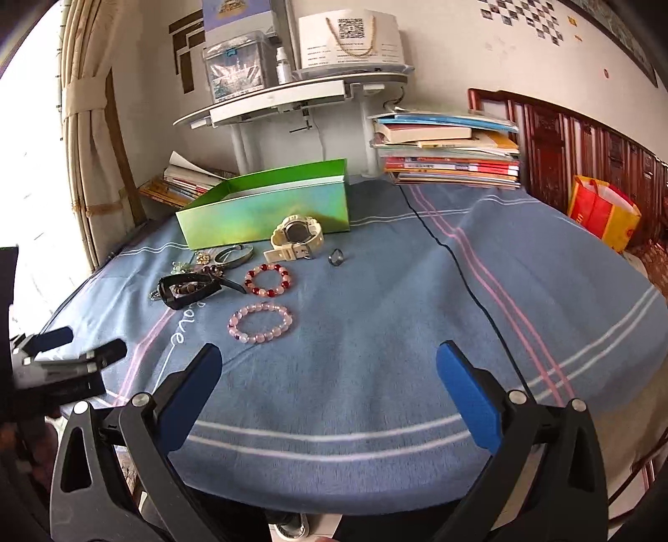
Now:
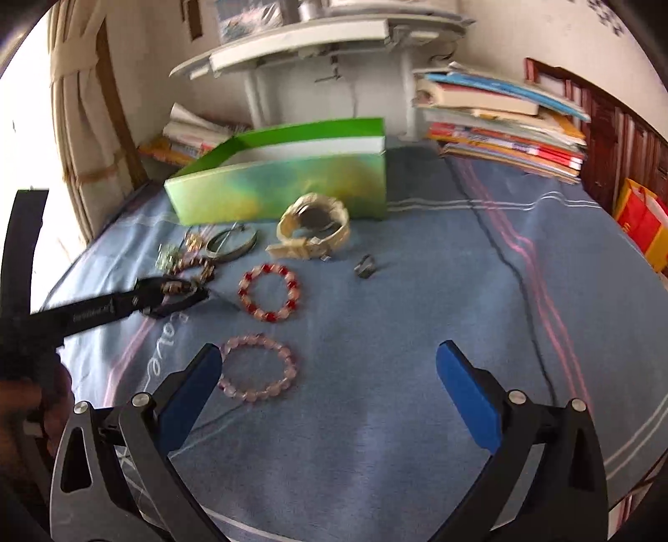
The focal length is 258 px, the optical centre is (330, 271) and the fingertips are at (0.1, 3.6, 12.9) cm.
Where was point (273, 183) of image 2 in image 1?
[263, 211]
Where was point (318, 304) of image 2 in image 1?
[304, 283]
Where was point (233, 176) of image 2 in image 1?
[231, 206]
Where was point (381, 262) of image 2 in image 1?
[348, 255]
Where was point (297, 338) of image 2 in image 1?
[291, 303]
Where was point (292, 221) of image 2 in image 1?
[281, 235]
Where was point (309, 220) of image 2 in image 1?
[293, 237]
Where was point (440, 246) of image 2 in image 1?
[392, 242]
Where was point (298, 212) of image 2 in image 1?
[285, 228]
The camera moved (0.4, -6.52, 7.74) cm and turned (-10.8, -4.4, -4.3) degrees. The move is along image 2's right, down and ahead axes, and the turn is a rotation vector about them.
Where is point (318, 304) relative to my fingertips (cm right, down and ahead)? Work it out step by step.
Same point in image 1: (304, 283)
Lens distortion: small
Without the rotation = (304, 283) rotated by (10.8, 4.4, 4.3) degrees = (325, 233)
Disparity in y = 233 - 304 = -71 px
Pixels from centre = 233 - 271 = -38 px
Depth = (focal length × move down - pixels from centre × move ahead) / disparity = (258 × (-6.52) - (-38) × 7.74) / (-71) = (-1682.16 - (-294.12)) / (-71) = -1388.04 / (-71) = 19.5 cm
Right of the camera = (x - centre x) × depth / focal length = (318 - 330) × 19.5 / 258 = -0.9 cm
Down from the camera = (y - centre y) × depth / focal length = (304 - 271) × 19.5 / 258 = 2.5 cm
From the fingertips = (right, down, depth) - fingertips = (-0.9, 2.5, 19.5) - (0.1, 3.6, 12.9) = (-1.0, -1.1, 6.6) cm
Between the fingers? no
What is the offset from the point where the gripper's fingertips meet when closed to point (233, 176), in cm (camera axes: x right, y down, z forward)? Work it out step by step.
Same point in image 1: (231, 206)
Lens distortion: significant, but it mostly cancels in the depth
Without the rotation = (231, 206) rotated by (10.8, 4.4, 4.3) degrees = (254, 147)
Disparity in y = 147 - 176 = -29 px
Pixels from centre = 147 - 271 = -124 px
Depth = (focal length × move down - pixels from centre × move ahead) / disparity = (258 × (-6.52) - (-124) × 7.74) / (-29) = (-1682.16 - (-959.76)) / (-29) = -722.4 / (-29) = 24.9 cm
Right of the camera ≈ -10.3 cm
Down from the camera ≈ -10.2 cm
From the fingertips = (right, down, depth) - fingertips = (-10.3, -10.2, 24.9) - (0.1, 3.6, 12.9) = (-10.4, -13.8, 12.0) cm
Between the fingers? no
